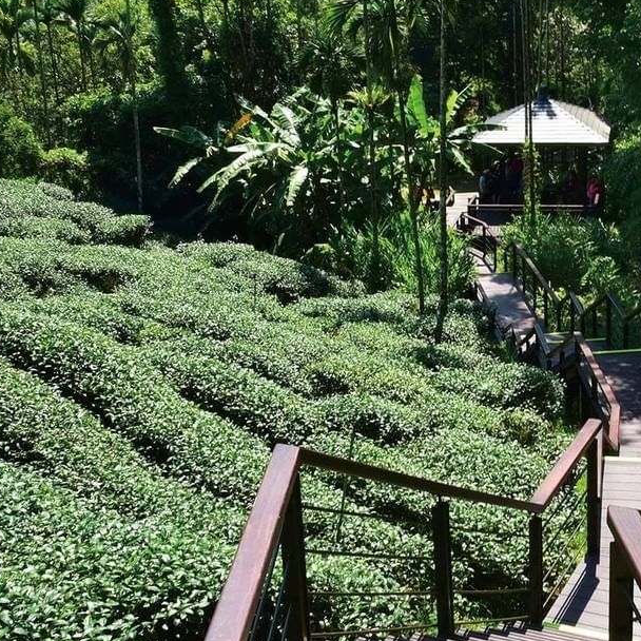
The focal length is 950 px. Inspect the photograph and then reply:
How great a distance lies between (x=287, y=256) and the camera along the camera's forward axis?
71.4ft

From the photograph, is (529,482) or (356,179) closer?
(529,482)

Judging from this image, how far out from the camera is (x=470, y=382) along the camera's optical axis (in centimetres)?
1231

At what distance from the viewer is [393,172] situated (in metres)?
20.4

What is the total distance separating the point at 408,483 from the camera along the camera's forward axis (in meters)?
4.31

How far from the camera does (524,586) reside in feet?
22.5

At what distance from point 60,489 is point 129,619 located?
2.54 metres

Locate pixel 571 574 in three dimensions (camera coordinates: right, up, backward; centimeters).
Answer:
(180, -180, -681)

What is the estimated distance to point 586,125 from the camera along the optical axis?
24.0 metres

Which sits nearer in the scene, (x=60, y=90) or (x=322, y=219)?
(x=322, y=219)

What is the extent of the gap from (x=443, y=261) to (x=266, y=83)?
1786 centimetres

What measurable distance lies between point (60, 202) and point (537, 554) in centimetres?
1614

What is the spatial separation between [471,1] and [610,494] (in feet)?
105

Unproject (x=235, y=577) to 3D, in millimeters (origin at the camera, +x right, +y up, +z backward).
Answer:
(-224, -678, -2566)

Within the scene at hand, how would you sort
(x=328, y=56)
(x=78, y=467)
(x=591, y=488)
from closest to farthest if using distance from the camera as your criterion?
(x=591, y=488), (x=78, y=467), (x=328, y=56)

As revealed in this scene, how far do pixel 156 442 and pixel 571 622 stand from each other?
4336 mm

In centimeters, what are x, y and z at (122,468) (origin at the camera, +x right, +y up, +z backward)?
(-166, -124, -812)

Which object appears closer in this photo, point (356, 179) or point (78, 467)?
point (78, 467)

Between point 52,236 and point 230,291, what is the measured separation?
396 cm

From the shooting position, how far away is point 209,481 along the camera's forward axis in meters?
8.26

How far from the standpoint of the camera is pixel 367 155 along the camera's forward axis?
785 inches

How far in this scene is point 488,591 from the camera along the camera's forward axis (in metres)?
5.49

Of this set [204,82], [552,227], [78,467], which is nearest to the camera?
[78,467]
